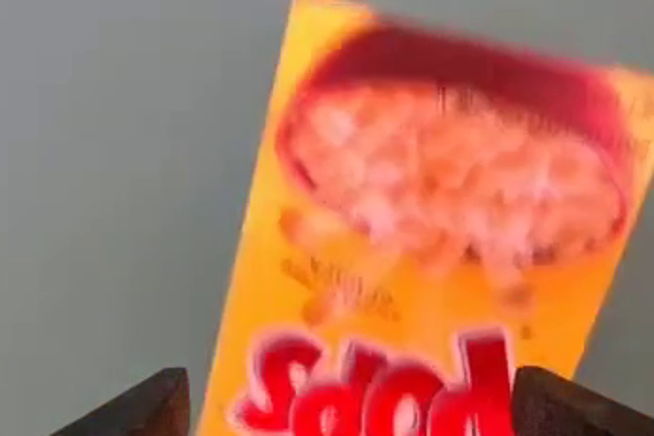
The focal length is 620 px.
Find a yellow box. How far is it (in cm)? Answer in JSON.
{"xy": [435, 300], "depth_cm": 12.5}
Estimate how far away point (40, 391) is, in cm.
23.9
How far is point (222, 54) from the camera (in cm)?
18.4
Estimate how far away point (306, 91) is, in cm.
12.2
